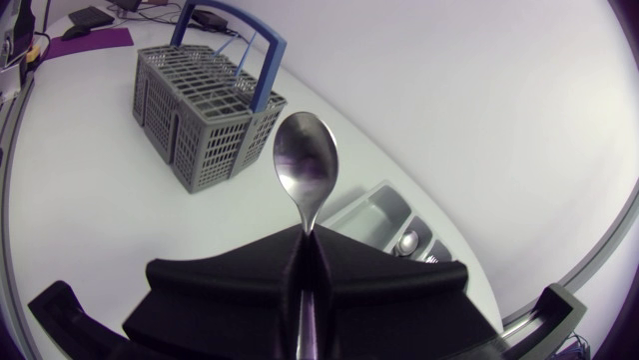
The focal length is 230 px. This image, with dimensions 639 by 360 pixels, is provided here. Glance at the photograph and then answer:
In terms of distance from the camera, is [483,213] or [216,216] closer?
[216,216]

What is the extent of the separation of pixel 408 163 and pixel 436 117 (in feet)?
0.571

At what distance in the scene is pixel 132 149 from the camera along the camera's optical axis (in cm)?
25.9

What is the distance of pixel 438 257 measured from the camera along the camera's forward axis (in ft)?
1.223

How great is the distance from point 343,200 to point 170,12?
1370 millimetres

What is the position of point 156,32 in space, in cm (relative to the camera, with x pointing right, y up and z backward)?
(-58.8, 51.9, -60.1)

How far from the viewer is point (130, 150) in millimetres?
256

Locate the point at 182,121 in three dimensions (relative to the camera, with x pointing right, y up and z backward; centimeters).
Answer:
(-14.6, 5.4, -22.6)

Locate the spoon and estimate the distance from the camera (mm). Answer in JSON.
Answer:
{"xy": [307, 164], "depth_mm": 98}

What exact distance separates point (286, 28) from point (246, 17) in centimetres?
71.3

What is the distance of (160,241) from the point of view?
20.3cm

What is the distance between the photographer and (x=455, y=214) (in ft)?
2.030

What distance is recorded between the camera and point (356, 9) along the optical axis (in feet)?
2.032

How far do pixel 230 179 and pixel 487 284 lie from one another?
2.407 ft

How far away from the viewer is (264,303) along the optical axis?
0.038 m

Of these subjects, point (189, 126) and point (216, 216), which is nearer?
point (189, 126)

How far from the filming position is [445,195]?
24.79 inches

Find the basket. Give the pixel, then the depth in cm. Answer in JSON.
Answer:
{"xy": [205, 100], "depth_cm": 22.1}
